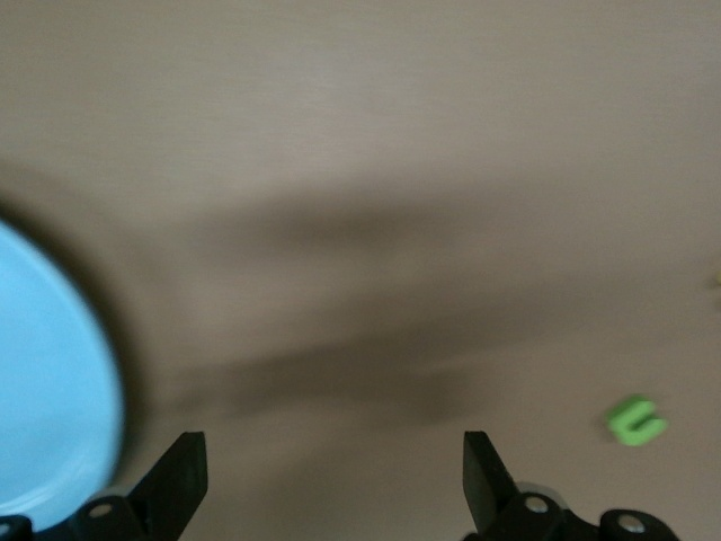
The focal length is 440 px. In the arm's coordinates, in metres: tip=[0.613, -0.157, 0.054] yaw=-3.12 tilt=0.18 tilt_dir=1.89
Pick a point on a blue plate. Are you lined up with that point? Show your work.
Blue plate: pixel (45, 384)
Going straight down, the gripper lands at: (337, 366)
Gap right in the image ≈ -0.139 m
Gap up in the image ≈ 0.002 m
Image right, in the arm's axes = (cos(yaw), sin(yaw)) = (cos(-3.12), sin(-3.12)) = (-1.000, -0.022)
Image up, in the arm's axes = (-sin(yaw), cos(yaw)) = (0.022, -1.000)
Move = gap right × image right + gap up × image up = -0.139 × (-1.000, -0.022) + 0.002 × (0.022, -1.000) = (0.139, 0.001) m
Goal = tip + move = (0.613, -0.157) + (0.139, 0.001) = (0.752, -0.156) m
Length of the move = √(0.139² + 0.001²) = 0.139 m
Lined up (within 0.02 m)? 0.139 ≥ 0.02, so no
